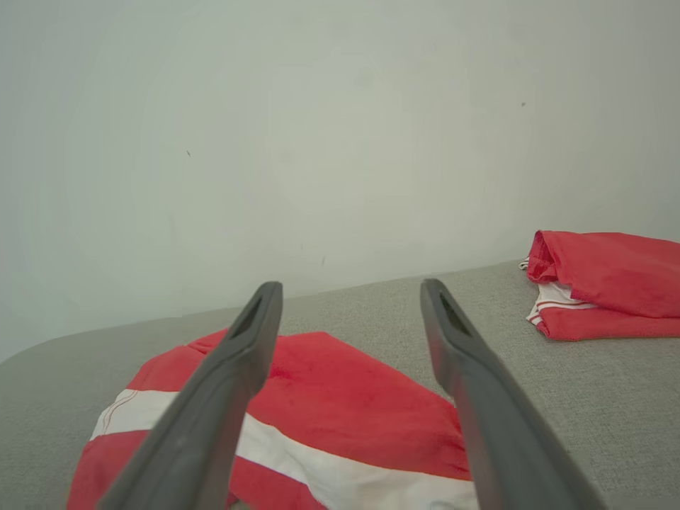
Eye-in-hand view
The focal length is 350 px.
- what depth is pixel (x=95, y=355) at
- 0.480 m
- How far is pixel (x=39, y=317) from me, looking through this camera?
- 0.816 m
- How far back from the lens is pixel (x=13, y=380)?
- 0.474 m
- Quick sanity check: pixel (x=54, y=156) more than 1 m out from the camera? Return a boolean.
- false
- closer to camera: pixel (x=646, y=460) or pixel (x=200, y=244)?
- pixel (x=646, y=460)
